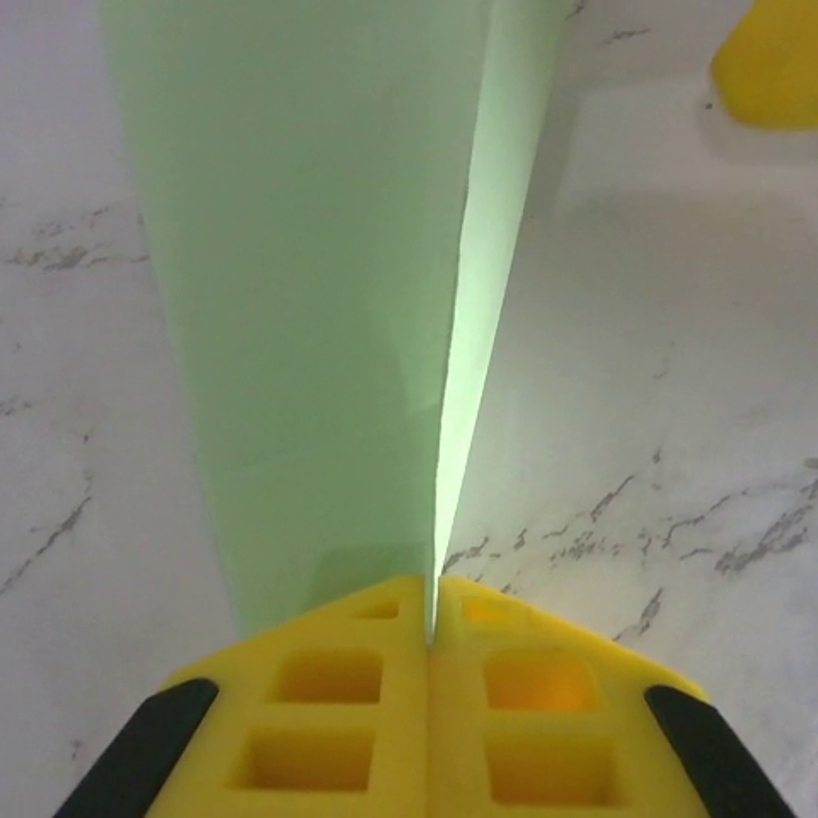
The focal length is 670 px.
**Can you confirm the light green paper near <302, 132> lies to the right of the end effector? (yes/no)**
No.

**fingertips to the light green paper near <302, 132>, forward component along the tool axis only? Give it in mm. No need to be exact.**
61

**In the gripper's camera frame: up or down to point at the light green paper near <302, 132>?**
up

